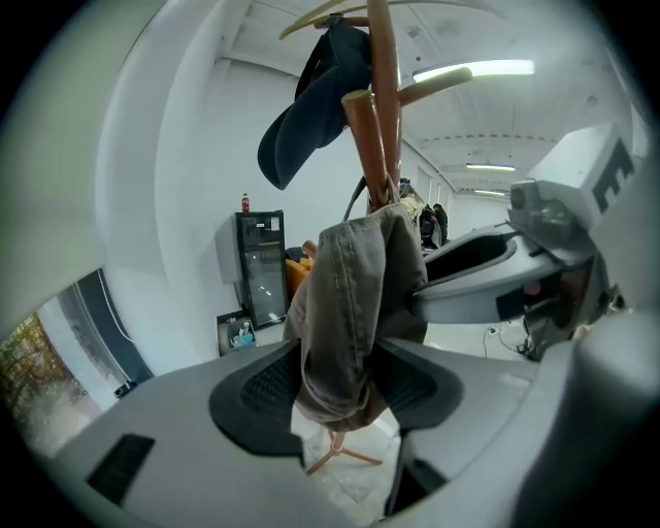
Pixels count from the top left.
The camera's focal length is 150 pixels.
Between point (288,198) and point (447,186), how much farther out is the latter? (Unit: m)
Answer:
Around 3.08 m.
Between point (326,200) and point (457,179), how much farther out is the latter? (Unit: m)
Answer:
Around 2.52 m.
Between point (449,293) and point (202,178), how much farther out is the latter? (Unit: m)
Answer:
Around 0.93 m.
what depth is point (252,216) at
(Unit: m)
Answer:
Around 1.11 m.
How far do you reckon point (202,178) is from point (447,186)? (Unit: m)
Answer:
Around 6.85 m.
